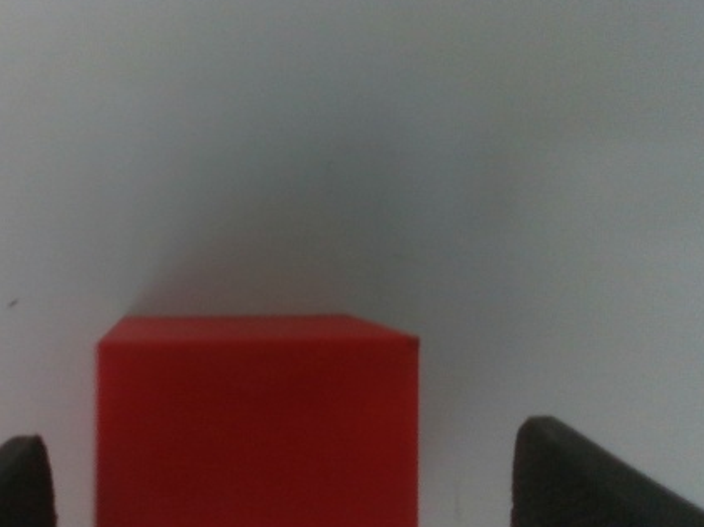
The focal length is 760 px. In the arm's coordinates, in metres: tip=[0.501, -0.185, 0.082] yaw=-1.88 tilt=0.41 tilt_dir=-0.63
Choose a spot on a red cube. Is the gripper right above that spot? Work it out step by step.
Red cube: at (256, 449)
Going straight down, the gripper lands at: (296, 473)
Offset right in the image ≈ -0.007 m
Offset up in the image ≈ 0.004 m
Image right, in the arm's axes = (cos(yaw), sin(yaw)) = (cos(-1.88), sin(-1.88)) = (-0.304, -0.953)
Image up, in the arm's axes = (-sin(yaw), cos(yaw)) = (0.953, -0.304)
Move = offset right × image right + offset up × image up = -0.007 × (-0.304, -0.953) + 0.004 × (0.953, -0.304) = (0.006, 0.005) m
Target = tip + move = (0.501, -0.185) + (0.006, 0.005) = (0.507, -0.180) m
Distance to move = √(0.006² + 0.005²) = 0.008 m
Lined up (within 0.02 m)? 0.008 < 0.02, so yes
